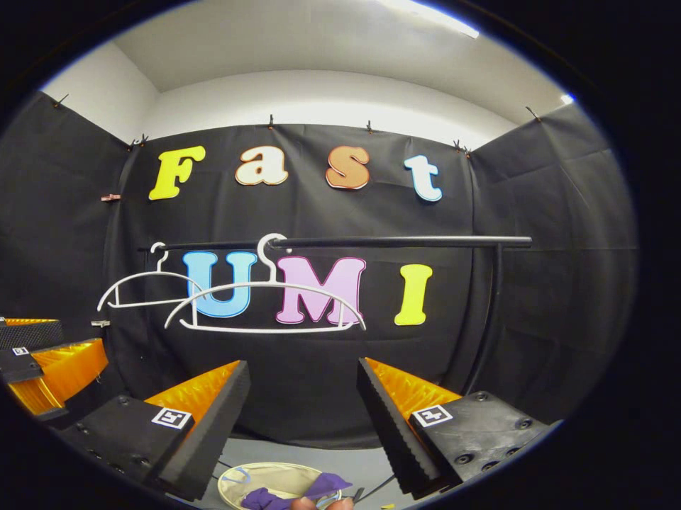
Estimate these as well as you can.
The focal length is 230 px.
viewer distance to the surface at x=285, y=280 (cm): 86
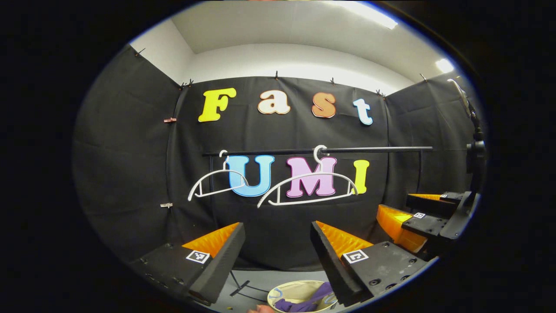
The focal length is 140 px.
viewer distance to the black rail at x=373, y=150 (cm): 35
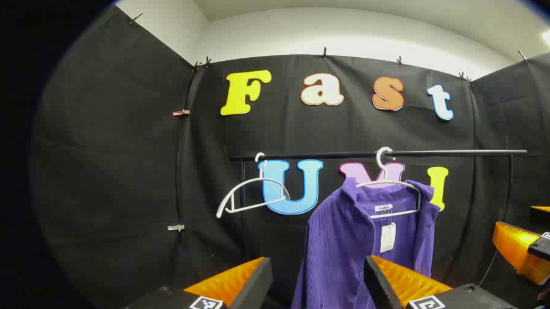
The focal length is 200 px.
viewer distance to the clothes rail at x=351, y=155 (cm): 50
